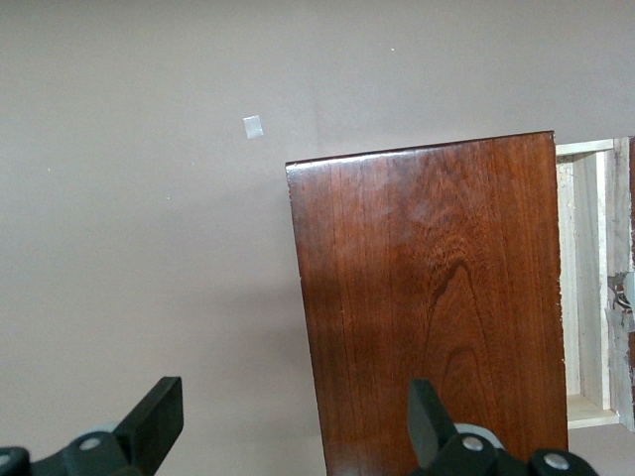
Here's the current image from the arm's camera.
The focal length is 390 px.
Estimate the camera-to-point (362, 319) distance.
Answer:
15 in.
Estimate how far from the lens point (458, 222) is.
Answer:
15 in.
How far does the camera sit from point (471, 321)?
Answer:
15 in.
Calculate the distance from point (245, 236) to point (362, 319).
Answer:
11 in.
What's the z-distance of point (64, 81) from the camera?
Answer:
22 in.
